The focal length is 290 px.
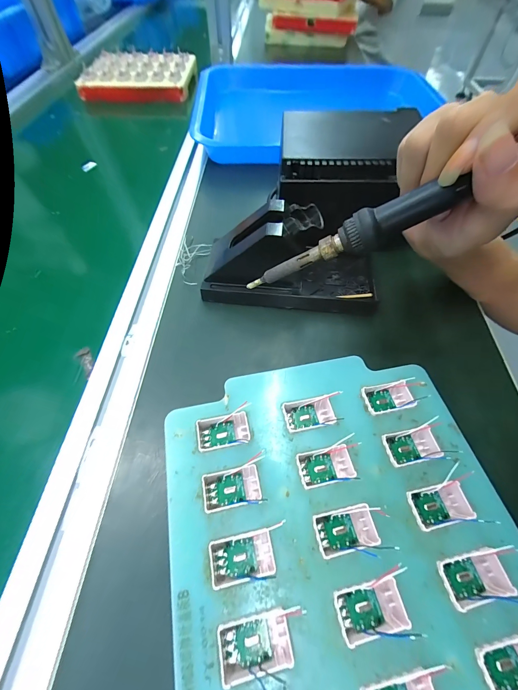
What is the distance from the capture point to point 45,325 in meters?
1.095

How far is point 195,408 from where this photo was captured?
185 mm

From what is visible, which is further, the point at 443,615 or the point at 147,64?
the point at 147,64

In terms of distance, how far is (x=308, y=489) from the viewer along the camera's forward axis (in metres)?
0.162

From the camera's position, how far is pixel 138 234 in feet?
3.336

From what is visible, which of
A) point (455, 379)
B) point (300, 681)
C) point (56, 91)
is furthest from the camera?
point (56, 91)

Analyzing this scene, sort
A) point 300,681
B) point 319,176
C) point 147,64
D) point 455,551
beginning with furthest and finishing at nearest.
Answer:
point 147,64 > point 319,176 > point 455,551 > point 300,681

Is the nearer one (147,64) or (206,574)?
(206,574)

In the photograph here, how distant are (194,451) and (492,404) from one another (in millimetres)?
218

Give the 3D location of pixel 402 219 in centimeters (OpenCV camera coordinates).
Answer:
(7.6, -6.6, 15.3)

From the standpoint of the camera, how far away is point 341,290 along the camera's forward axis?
0.898 ft

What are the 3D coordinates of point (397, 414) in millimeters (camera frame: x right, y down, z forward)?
(90, 45, 188)

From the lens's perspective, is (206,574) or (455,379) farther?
(455,379)

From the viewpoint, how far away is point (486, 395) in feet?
0.725

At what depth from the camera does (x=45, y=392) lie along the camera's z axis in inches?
46.84

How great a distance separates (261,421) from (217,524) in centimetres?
6.0

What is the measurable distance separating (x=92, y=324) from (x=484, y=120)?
131.7cm

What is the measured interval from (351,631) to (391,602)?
0.078 feet

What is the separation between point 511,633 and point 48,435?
1.440m

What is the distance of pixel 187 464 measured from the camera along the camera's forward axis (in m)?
0.167

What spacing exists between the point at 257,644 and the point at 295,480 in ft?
0.234

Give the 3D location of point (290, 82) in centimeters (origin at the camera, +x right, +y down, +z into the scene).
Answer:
(5.7, -48.2, 53.2)

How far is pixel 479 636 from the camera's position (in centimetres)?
13.2
